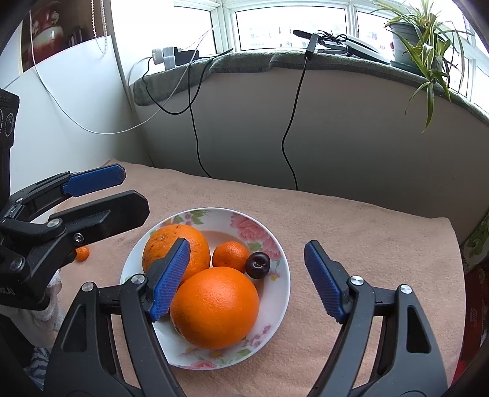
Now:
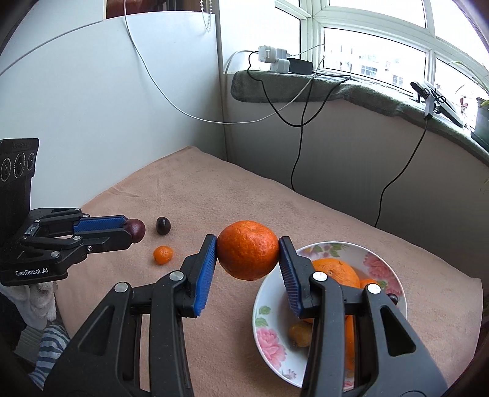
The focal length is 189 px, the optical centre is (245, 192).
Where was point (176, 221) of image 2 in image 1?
hidden
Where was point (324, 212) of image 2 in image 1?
[207, 185]
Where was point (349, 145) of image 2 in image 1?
[235, 114]
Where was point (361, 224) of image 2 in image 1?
[247, 187]
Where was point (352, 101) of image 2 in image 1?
[226, 71]
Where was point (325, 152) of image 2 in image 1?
[217, 129]
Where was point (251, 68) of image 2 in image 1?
[147, 73]
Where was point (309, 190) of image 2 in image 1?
[219, 169]
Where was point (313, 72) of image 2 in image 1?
[201, 57]
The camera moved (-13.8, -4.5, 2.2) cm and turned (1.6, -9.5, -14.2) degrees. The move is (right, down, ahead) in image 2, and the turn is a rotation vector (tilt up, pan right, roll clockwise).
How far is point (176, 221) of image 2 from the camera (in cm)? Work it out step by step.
In image 1: hidden, so can't triangulate
Depth by eye: about 29.1 cm
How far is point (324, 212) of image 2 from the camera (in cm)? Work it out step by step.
In image 1: (207, 185)
Lens distortion: too large to triangulate
Depth by eye: about 29.1 cm
